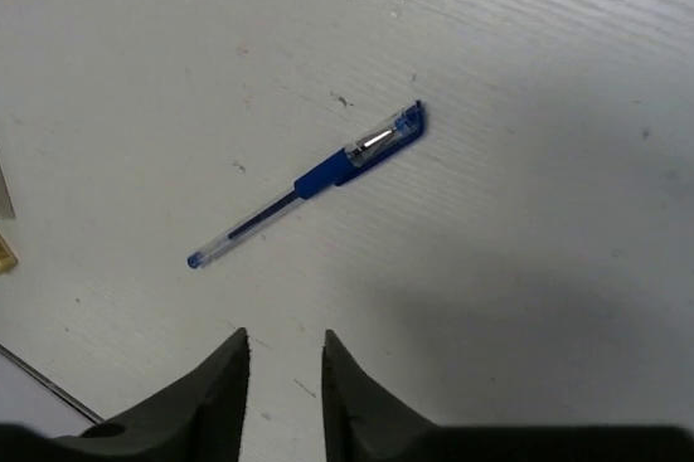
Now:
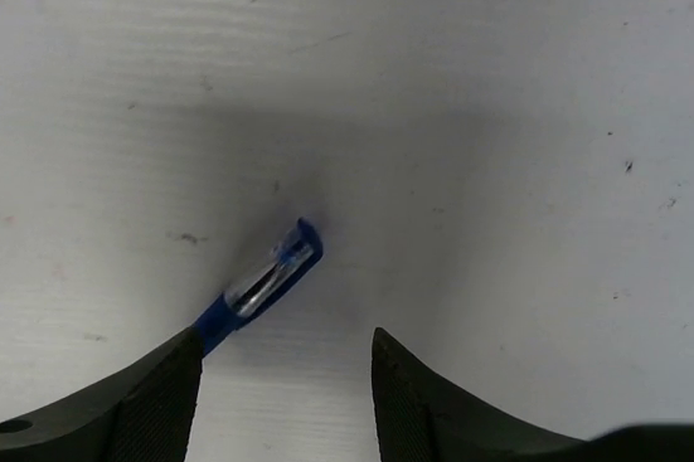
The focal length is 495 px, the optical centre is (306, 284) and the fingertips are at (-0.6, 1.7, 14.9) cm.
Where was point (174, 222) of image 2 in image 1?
[339, 85]
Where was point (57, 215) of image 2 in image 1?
[272, 58]
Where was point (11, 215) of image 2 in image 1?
[247, 49]
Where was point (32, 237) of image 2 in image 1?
[249, 69]
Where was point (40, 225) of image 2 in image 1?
[259, 62]
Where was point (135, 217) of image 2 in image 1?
[318, 74]
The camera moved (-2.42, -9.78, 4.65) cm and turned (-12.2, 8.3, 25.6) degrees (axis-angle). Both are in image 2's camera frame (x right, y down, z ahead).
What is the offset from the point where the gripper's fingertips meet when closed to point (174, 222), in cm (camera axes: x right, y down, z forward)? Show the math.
Same point in image 1: (339, 85)
Lens distortion: small
Without the rotation = (339, 85) rotated by (12.2, -8.3, -25.6) degrees = (142, -29)
Parallax in y = -29 − 222 = -251 px
Pixels from centre = -29 − 284 = -313 px
Depth = (focal length × move down − pixels from centre × move ahead) / parallax = (495 × (-9.78) − (-313) × 4.65) / (-251) = (-4841.1 − (-1455.45)) / (-251) = -3385.65 / (-251) = 13.5 cm
Right of the camera = (x − centre x) × depth / focal length = (174 − 306) × 13.5 / 495 = -3.6 cm
Down from the camera = (y − centre y) × depth / focal length = (222 − 284) × 13.5 / 495 = -1.7 cm
Offset = (right, down, depth) − fingertips = (-3.6, -1.7, 13.5) − (-0.6, 1.7, 14.9) = (-3.0, -3.4, -1.4) cm
Between the fingers? no
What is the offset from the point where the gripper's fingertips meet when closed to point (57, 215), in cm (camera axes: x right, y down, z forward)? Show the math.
Same point in image 1: (272, 58)
Lens distortion: small
Without the rotation = (272, 58) rotated by (12.2, -8.3, -25.6) degrees = (54, -31)
Parallax in y = -31 − 215 = -246 px
Pixels from centre = -31 − 284 = -315 px
Depth = (focal length × move down − pixels from centre × move ahead) / parallax = (495 × (-9.78) − (-315) × 4.65) / (-246) = (-4841.1 − (-1464.75)) / (-246) = -3376.35 / (-246) = 13.7 cm
Right of the camera = (x − centre x) × depth / focal length = (57 − 306) × 13.7 / 495 = -6.9 cm
Down from the camera = (y − centre y) × depth / focal length = (215 − 284) × 13.7 / 495 = -1.9 cm
Offset = (right, down, depth) − fingertips = (-6.9, -1.9, 13.7) − (-0.6, 1.7, 14.9) = (-6.3, -3.6, -1.2) cm
Between the fingers? no
